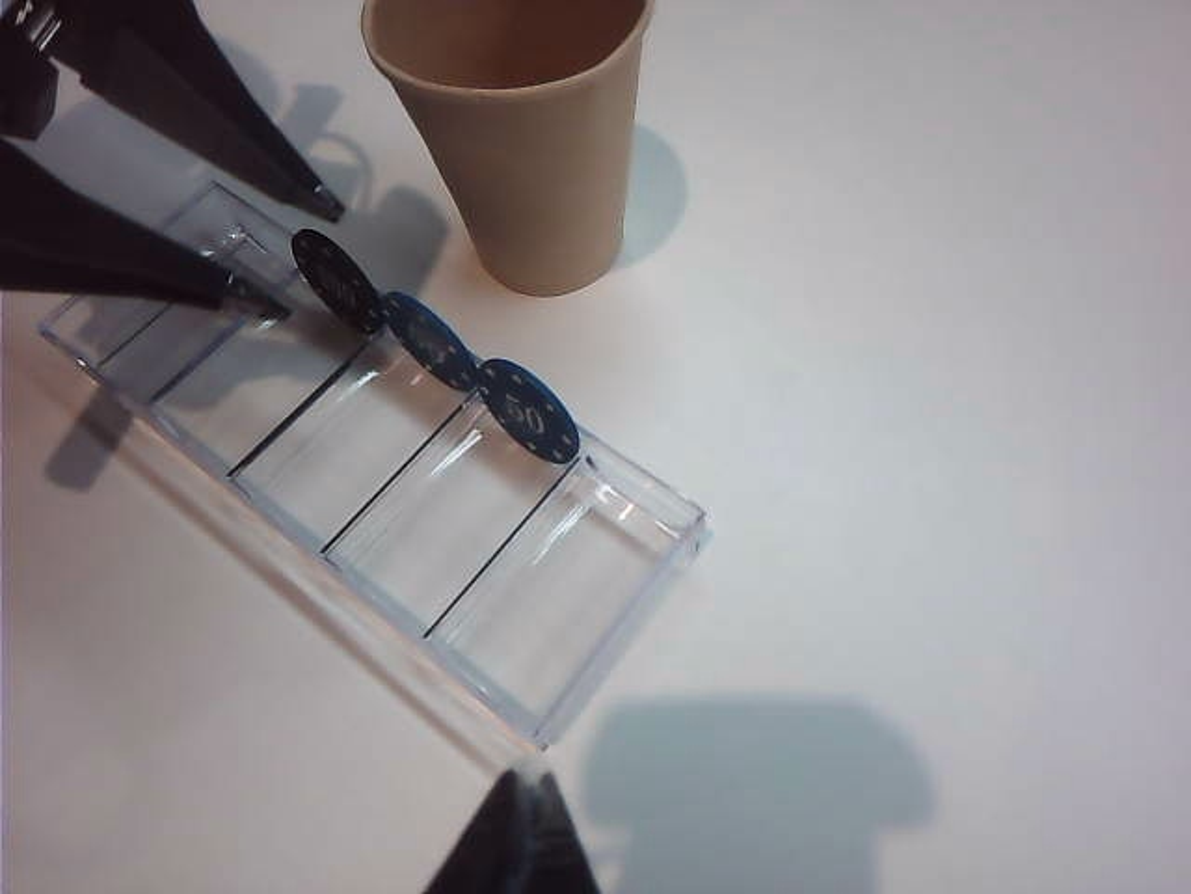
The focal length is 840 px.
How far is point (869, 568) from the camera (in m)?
0.24
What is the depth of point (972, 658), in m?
0.23
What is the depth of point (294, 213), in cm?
31.6
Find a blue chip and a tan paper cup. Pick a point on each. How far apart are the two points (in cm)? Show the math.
Blue chip: at (523, 405), depth ~ 24.3 cm
Tan paper cup: at (456, 54), depth ~ 25.3 cm
Gap across the image ~ 10.6 cm
Depth gap = 25.3 - 24.3 = 1.0 cm
Straight-line distance = sqrt(gap across the image**2 + depth gap**2) = sqrt(10.6**2 + 1.0**2) = 10.6 cm
